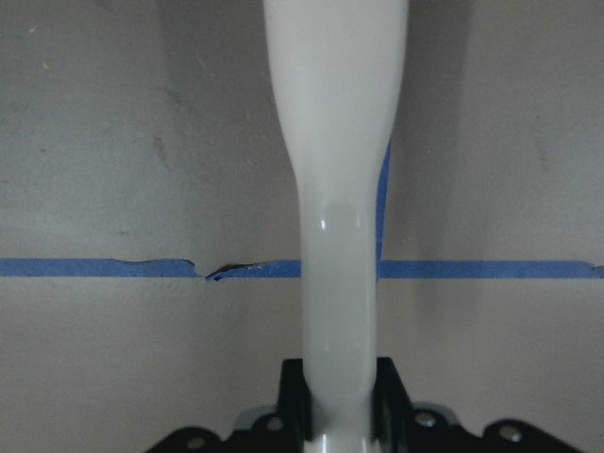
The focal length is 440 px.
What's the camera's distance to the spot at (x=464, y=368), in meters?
~0.237 m
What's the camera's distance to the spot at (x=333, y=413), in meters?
~0.139 m
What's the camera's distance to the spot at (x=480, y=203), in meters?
~0.195 m
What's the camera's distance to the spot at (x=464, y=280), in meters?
~0.213 m
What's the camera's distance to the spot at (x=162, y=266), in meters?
~0.210 m
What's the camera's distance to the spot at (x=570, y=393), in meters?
~0.244 m
